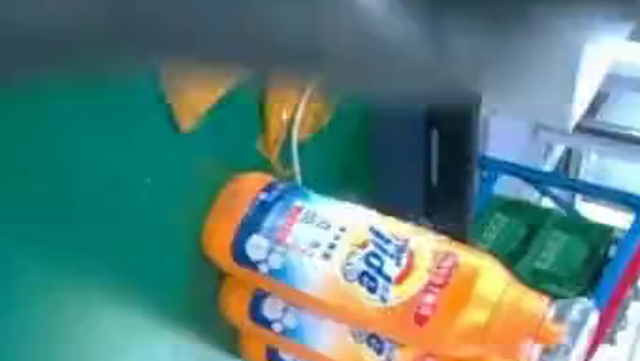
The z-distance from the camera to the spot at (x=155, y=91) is 24.1 in.
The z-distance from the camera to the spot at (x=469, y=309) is 25.2 in.
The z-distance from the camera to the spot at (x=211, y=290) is 30.5 in.
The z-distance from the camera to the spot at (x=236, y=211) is 28.4 in.
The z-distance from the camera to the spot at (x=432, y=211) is 38.0 in.
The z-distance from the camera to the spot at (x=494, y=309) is 25.3 in.
